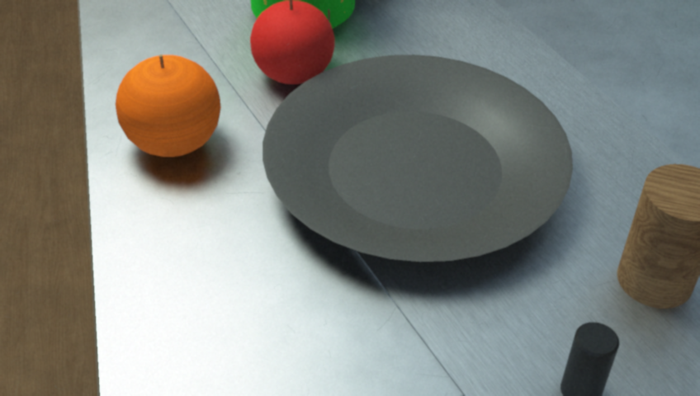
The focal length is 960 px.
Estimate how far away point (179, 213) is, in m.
0.657
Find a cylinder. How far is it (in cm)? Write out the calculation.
Pixel: (589, 360)
Endpoints: (568, 355), (611, 367)
Apparent size = √((611 - 568)² + (367 - 355)²) = 45 px
Actual size ≈ 2.3 cm
Distance from the camera = focal length · actual size / apparent size = 960 · 2.3 / 45 = 49.1 cm
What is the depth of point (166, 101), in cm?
65.0
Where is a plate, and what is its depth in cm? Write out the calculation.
Pixel: (417, 157)
Endpoints: (262, 157), (571, 157)
Apparent size = 571 - 262 = 309 px
Actual size ≈ 21.4 cm
Distance from the camera = focal length · actual size / apparent size = 960 · 21.4 / 309 = 66.5 cm
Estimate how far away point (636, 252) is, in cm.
58.5
